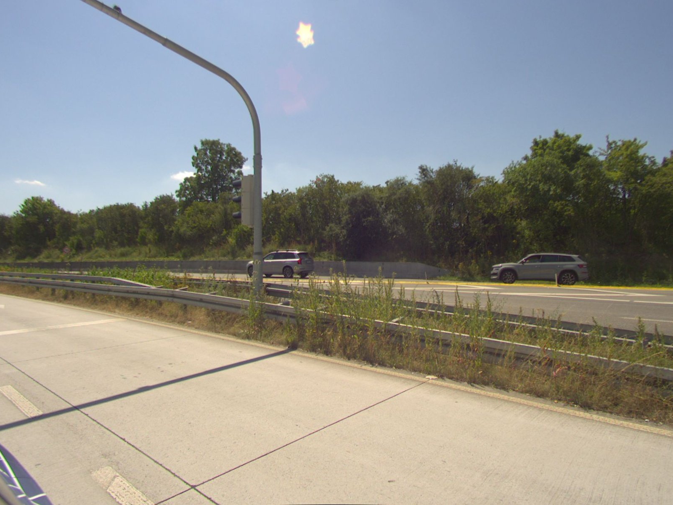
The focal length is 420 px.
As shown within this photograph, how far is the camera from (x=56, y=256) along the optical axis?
5452cm

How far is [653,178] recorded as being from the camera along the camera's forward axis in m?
24.4

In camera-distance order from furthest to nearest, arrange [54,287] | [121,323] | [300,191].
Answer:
[300,191] > [54,287] > [121,323]

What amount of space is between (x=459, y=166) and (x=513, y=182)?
3975mm

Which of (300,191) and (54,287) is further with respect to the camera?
(300,191)

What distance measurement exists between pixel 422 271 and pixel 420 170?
6.98 metres

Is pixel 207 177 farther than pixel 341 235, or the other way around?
pixel 207 177

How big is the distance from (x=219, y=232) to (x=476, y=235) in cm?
2347

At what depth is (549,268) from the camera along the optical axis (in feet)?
70.4

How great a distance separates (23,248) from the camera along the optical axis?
63186 millimetres

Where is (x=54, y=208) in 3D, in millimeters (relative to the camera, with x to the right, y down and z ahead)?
(-43100, -6535, 64145)

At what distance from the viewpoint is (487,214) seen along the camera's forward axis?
28.4m

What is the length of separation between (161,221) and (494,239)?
1289 inches

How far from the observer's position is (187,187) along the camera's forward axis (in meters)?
45.1

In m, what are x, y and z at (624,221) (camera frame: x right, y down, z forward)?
(19.16, -1.99, 27.91)

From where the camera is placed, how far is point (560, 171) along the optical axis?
88.3ft

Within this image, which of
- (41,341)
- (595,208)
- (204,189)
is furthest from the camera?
(204,189)

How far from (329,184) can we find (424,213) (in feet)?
25.2

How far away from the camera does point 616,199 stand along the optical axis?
2837 centimetres

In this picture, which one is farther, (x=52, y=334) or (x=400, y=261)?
(x=400, y=261)

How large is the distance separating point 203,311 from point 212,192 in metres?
38.2

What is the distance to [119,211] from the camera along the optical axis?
5020cm

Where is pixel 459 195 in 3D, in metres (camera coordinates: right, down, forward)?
(9.06, -4.09, 30.88)
